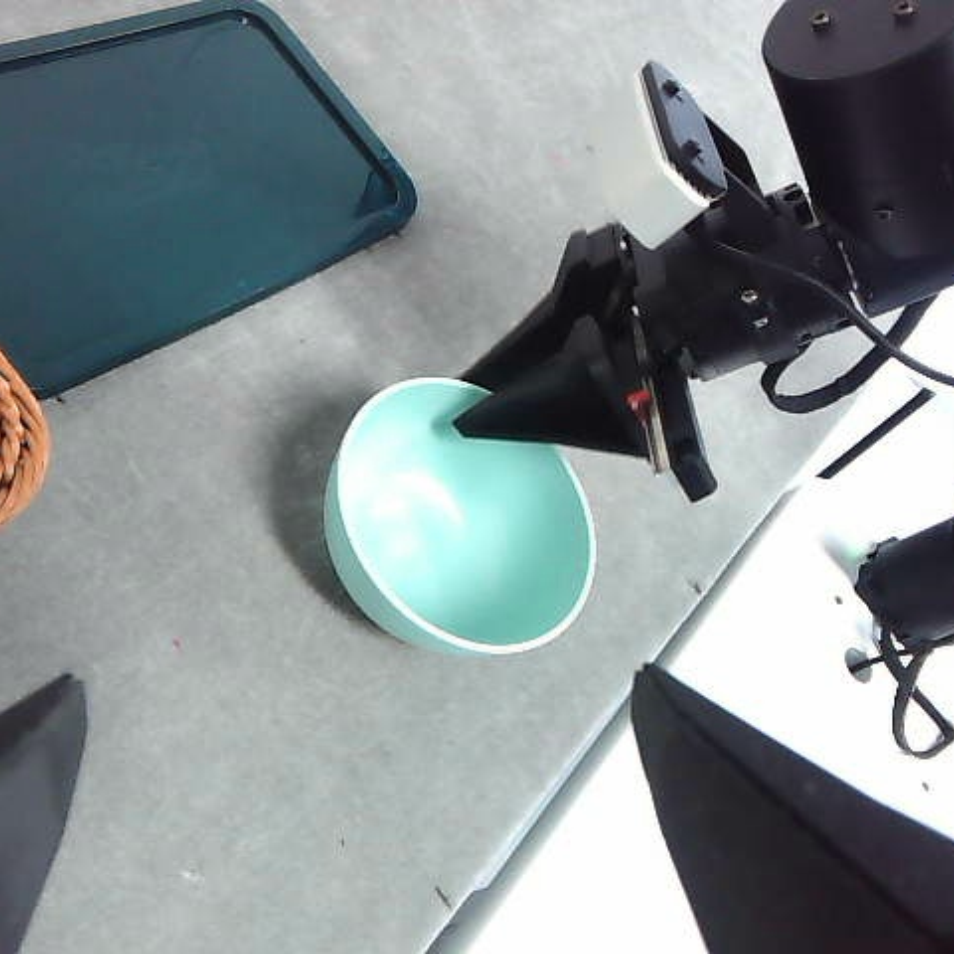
remaining stroke from fingertips to the dark teal tray located at x=112, y=179 (mm) = 335
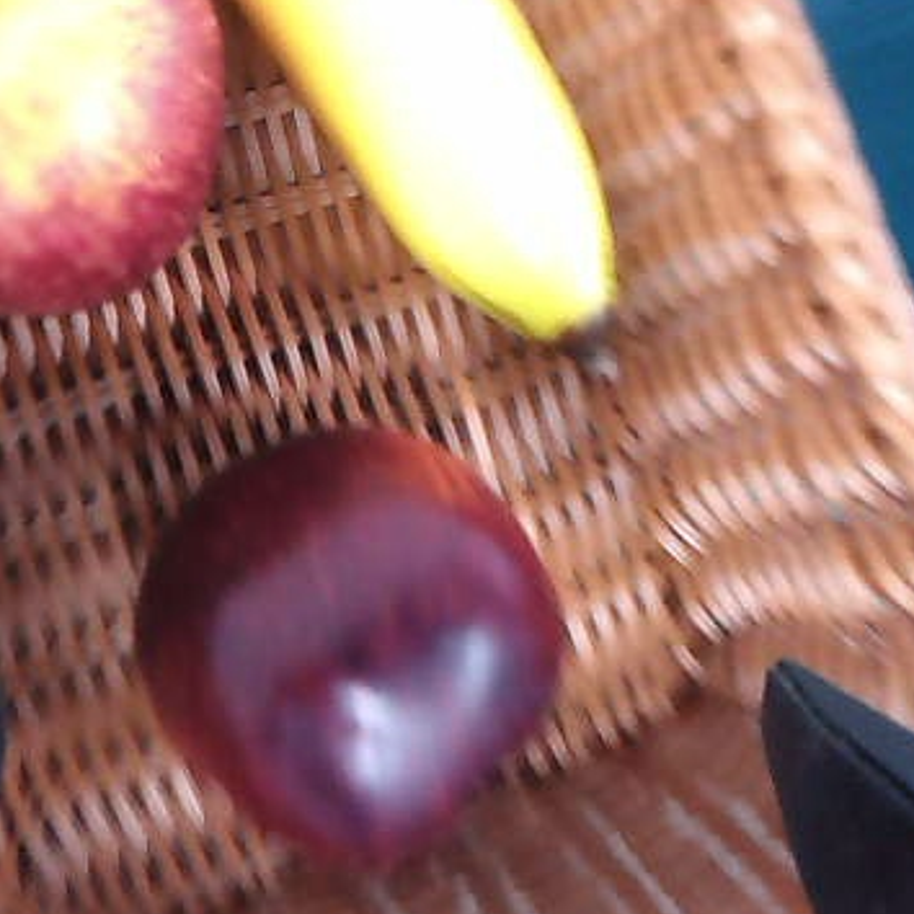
remaining stroke from fingertips to the plum located at x=352, y=639 (mm) = 29
